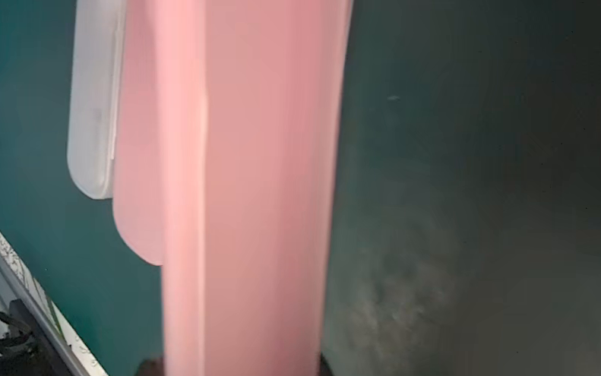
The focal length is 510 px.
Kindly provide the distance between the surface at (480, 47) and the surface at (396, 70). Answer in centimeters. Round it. about 3cm
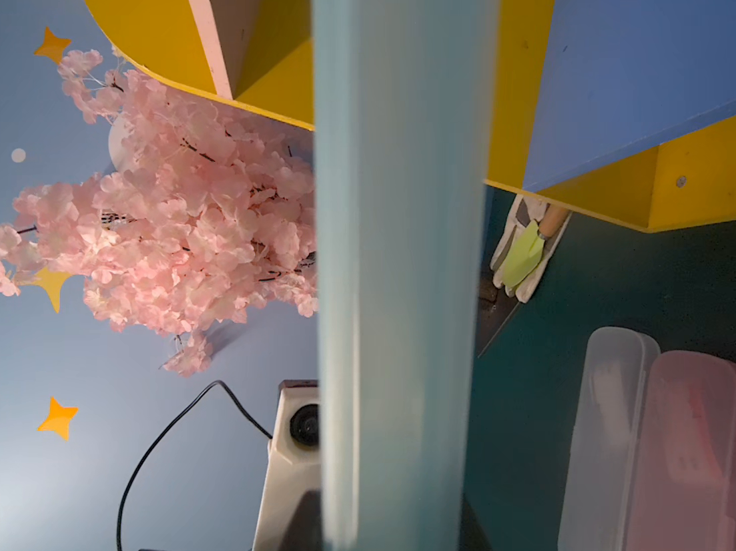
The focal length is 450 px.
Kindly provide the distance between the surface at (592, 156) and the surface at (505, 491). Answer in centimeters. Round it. about 42cm
